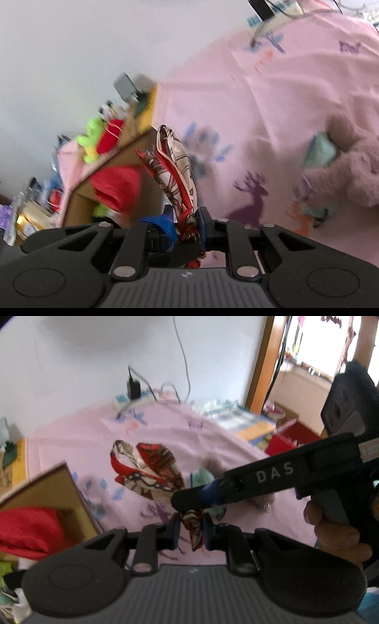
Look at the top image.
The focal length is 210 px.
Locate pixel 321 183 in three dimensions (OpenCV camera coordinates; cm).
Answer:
(11.5, 2.5, 15.6)

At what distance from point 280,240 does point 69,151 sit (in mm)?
939

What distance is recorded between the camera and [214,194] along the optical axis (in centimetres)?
31.2

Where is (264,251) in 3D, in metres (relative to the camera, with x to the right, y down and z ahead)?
(0.034, 0.044, 0.082)

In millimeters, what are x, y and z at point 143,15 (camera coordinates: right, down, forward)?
(-139, -420, 526)

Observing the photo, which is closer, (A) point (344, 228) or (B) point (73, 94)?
(A) point (344, 228)

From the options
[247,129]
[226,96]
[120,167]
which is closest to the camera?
[247,129]

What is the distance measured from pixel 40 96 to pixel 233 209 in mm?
886

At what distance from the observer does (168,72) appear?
0.683 m

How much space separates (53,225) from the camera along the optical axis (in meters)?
0.721

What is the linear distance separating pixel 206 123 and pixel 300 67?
0.217m

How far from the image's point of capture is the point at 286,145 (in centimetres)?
26.7

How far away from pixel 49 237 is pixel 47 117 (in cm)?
88.9

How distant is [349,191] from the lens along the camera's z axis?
0.135 m

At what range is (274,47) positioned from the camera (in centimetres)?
39.6

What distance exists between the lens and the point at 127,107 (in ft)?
2.459

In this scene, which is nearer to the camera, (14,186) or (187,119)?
(187,119)

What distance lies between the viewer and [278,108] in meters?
0.308

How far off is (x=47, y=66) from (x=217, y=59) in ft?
2.075

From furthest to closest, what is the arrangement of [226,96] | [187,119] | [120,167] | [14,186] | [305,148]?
1. [14,186]
2. [187,119]
3. [226,96]
4. [120,167]
5. [305,148]

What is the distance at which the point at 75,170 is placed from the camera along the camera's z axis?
0.771 meters

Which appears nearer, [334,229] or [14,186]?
[334,229]

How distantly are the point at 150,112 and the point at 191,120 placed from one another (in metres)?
0.203
